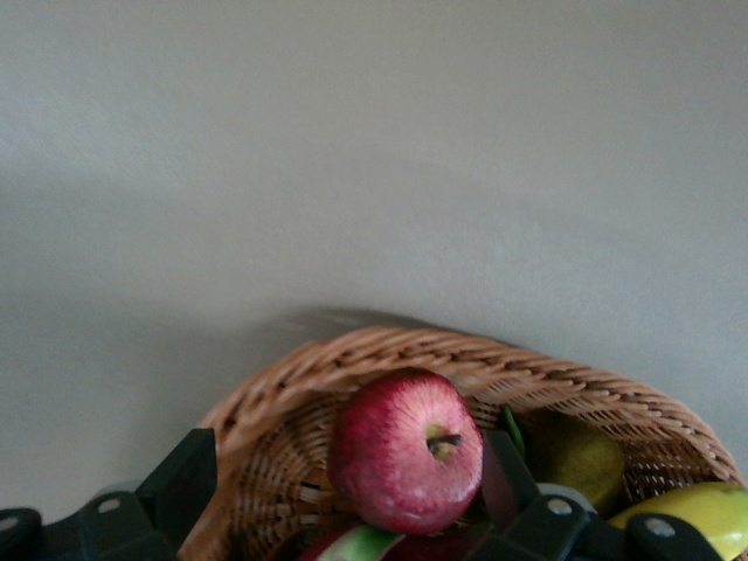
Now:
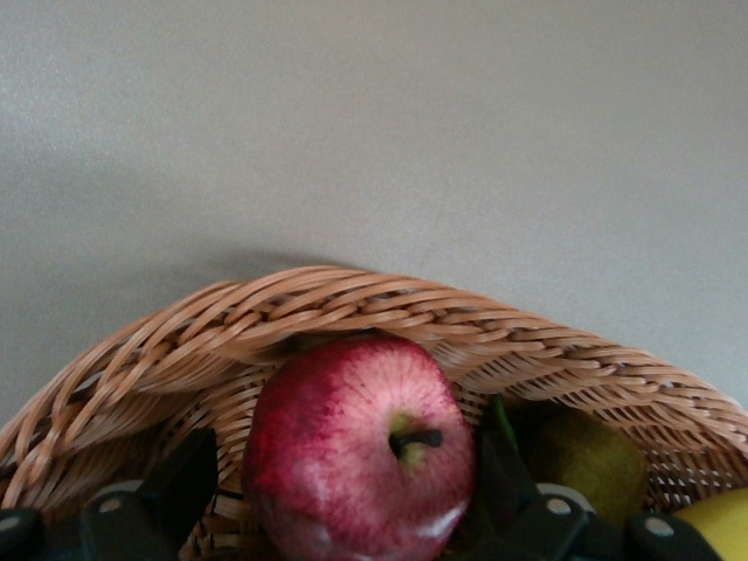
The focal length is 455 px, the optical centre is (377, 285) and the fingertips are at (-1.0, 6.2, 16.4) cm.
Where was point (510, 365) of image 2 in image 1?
[510, 384]
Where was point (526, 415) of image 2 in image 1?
[529, 419]
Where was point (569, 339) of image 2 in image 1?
[551, 366]
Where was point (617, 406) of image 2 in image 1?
[595, 410]
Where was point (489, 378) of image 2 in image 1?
[496, 393]
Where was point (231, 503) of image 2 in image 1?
[311, 491]
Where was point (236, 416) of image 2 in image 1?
[312, 429]
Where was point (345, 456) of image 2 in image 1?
[400, 453]
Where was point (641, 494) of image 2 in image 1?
[622, 477]
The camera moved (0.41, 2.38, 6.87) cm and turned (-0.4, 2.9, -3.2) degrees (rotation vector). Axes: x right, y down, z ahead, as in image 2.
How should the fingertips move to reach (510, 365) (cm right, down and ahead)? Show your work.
Same point in image 1: (510, 384)
Lens distortion: small
Without the rotation = (510, 384) rotated by (0.4, -2.9, 3.2) degrees = (480, 386)
Parallax in x = 480 − 510 = -30 px
Pixels from centre = 480 − 377 = 103 px
Depth = (focal length × move right − pixels from centre × move ahead) / parallax = (455 × 0.41 − 103 × 6.87) / (-30) = (186.55 − 707.61) / (-30) = -521.06 / (-30) = 17.4 cm
Right of the camera = (x − centre x) × depth / focal length = (510 − 377) × 17.4 / 455 = 5.1 cm
Down from the camera = (y − centre y) × depth / focal length = (365 − 285) × 17.4 / 455 = 3.1 cm
From the fingertips = (right, down, depth) − fingertips = (5.1, 3.1, 17.4) − (-1.0, 6.2, 16.4) = (6.1, -3.1, 1.0) cm
Is that point where the fingertips would close? no
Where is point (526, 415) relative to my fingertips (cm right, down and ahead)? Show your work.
Same point in image 1: (529, 419)
Lens distortion: small
Without the rotation = (529, 419) rotated by (0.4, -2.9, 3.2) degrees = (496, 421)
Parallax in x = 496 − 526 = -30 px
Pixels from centre = 496 − 377 = 119 px
Depth = (focal length × move right − pixels from centre × move ahead) / parallax = (455 × 0.41 − 119 × 6.87) / (-30) = (186.55 − 817.53) / (-30) = -630.98 / (-30) = 21.0 cm
Right of the camera = (x − centre x) × depth / focal length = (526 − 377) × 21.0 / 455 = 6.9 cm
Down from the camera = (y − centre y) × depth / focal length = (415 − 285) × 21.0 / 455 = 6.0 cm
From the fingertips = (right, down, depth) − fingertips = (6.9, 6.0, 21.0) − (-1.0, 6.2, 16.4) = (7.9, -0.2, 4.6) cm
Is that point where the fingertips would close? no
